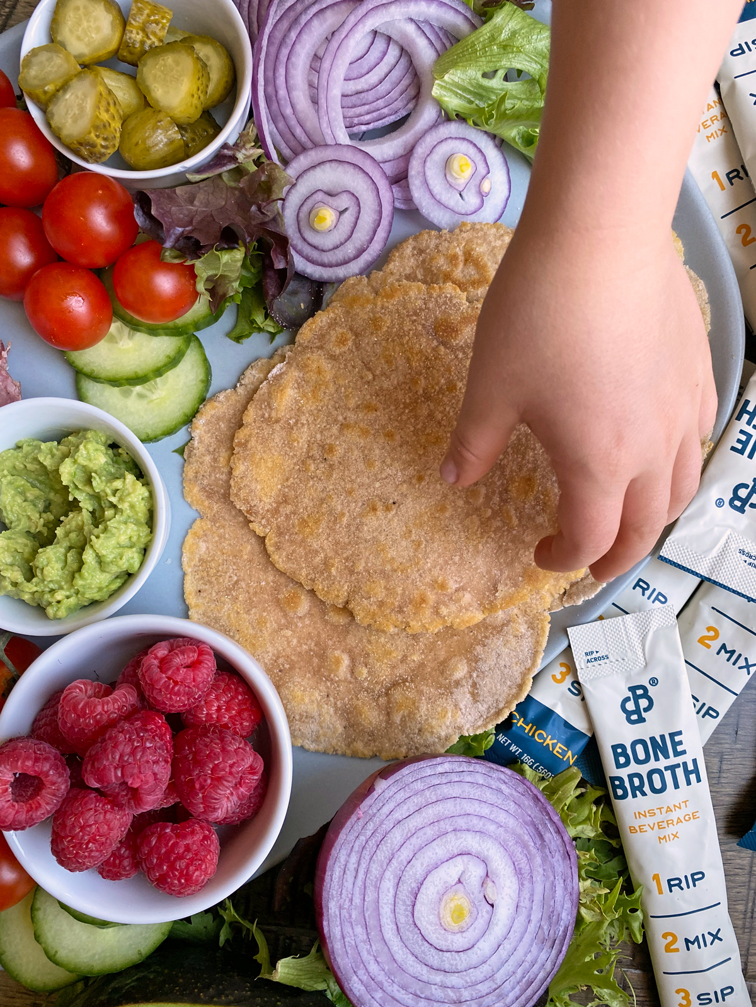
the cassava flour flatbread located at (327, 641) tip-to-tip length: 12 cm.
estimated width of the red tomato located at (90, 219): 3 cm.
the raspberry located at (214, 770) vs the cassava flour flatbread located at (327, 641) nearer camera: The raspberry.
the raspberry located at (214, 770) grasp width: 2 cm.
estimated 3D distance, the raspberry located at (214, 770) to the red tomato located at (90, 219): 16 cm.
